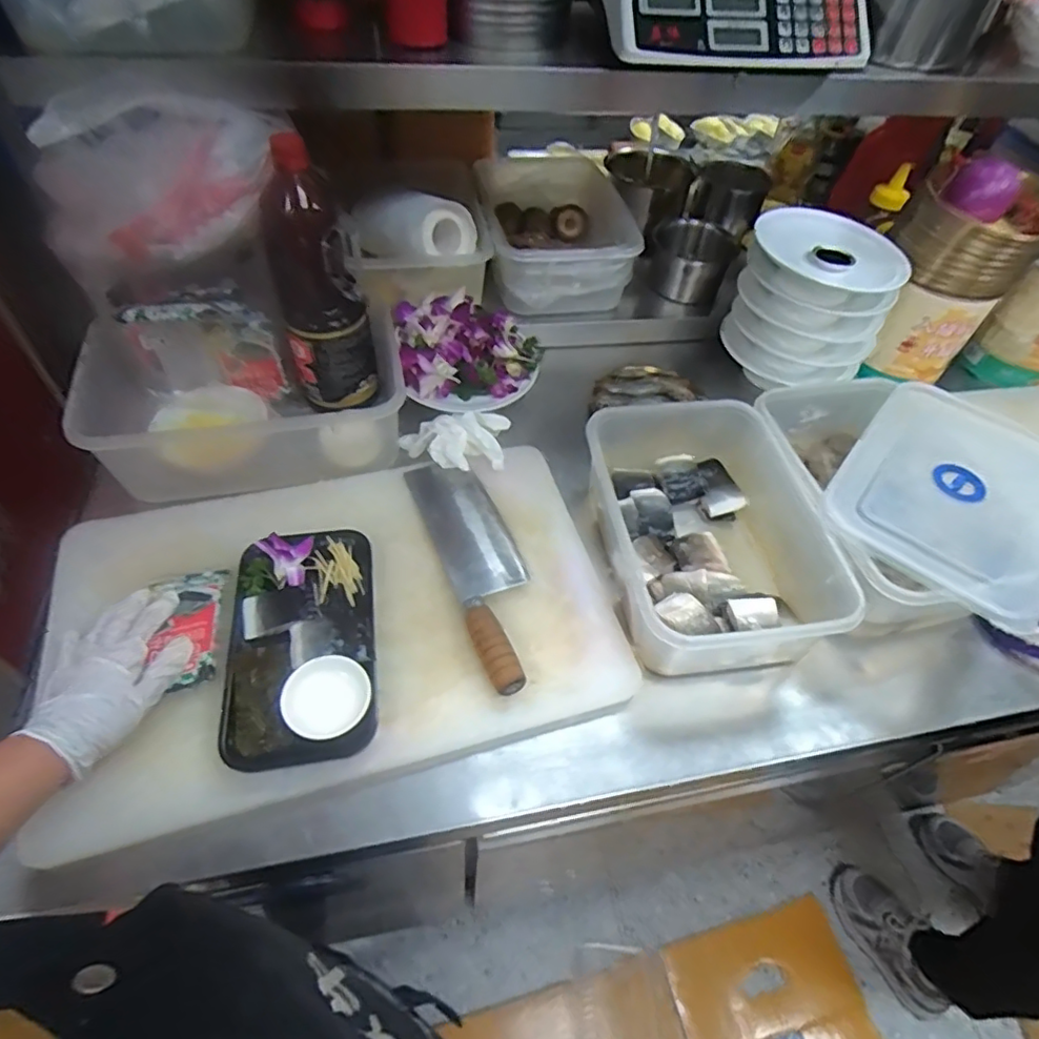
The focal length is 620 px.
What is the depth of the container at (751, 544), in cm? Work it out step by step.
Opposite edges: (686, 402), (760, 668)
True span ≈ 30.6 cm
Span in pixels = √((760 − 686)² + (668 − 402)²) = 276 px
Depth = focal length × true span ÷ span in pixels = 620 × 30.6 ÷ 276 = 68.7 cm
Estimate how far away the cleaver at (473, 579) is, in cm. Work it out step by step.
Opposite edges: (431, 464), (523, 688)
True span ≈ 26.0 cm
Span in pixels = √((523 − 431)² + (688 − 464)²) = 242 px
Depth = focal length × true span ÷ span in pixels = 620 × 26.0 ÷ 242 = 66.6 cm
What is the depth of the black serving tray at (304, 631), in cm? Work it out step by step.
Opposite edges: (293, 536), (298, 765)
True span ≈ 21.6 cm
Span in pixels = √((298 − 293)² + (765 − 536)²) = 229 px
Depth = focal length × true span ÷ span in pixels = 620 × 21.6 ÷ 229 = 58.5 cm
